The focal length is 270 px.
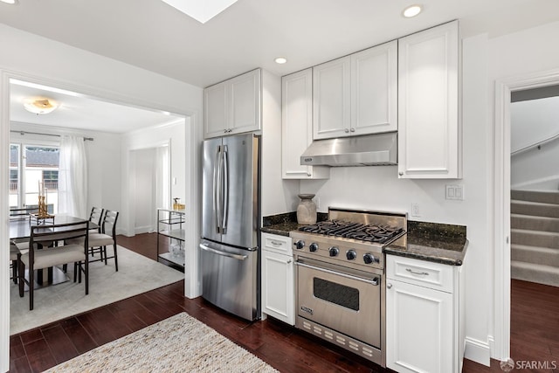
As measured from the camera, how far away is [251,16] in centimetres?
182

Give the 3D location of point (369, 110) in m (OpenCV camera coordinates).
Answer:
(0.76, -0.65, 2.26)

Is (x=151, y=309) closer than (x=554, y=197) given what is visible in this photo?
Yes

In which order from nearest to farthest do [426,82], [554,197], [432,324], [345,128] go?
[432,324]
[426,82]
[345,128]
[554,197]

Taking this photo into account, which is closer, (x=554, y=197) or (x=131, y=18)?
(x=131, y=18)

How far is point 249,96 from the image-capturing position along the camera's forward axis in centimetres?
276

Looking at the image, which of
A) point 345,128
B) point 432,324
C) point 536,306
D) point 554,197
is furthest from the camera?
point 554,197

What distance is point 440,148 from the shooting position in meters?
1.94

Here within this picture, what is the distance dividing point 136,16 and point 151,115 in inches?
132

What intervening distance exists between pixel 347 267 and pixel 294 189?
4.10 feet

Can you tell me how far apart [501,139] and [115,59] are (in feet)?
11.0

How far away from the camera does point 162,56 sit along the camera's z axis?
7.97 feet

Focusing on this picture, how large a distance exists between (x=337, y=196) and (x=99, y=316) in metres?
2.77

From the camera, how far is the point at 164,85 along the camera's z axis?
2.90 m

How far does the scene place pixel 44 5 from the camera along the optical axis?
1.72 m

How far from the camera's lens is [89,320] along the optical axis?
105 inches

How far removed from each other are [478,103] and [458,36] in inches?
20.8

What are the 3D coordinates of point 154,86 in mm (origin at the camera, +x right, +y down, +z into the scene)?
(-1328, -1064, 2811)

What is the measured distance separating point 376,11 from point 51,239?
3.87 m

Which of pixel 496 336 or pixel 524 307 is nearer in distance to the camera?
pixel 496 336

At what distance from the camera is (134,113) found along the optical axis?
15.5 ft

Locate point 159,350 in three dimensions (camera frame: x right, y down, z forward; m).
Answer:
(-0.98, 1.34, 2.17)

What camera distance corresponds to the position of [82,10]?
177cm
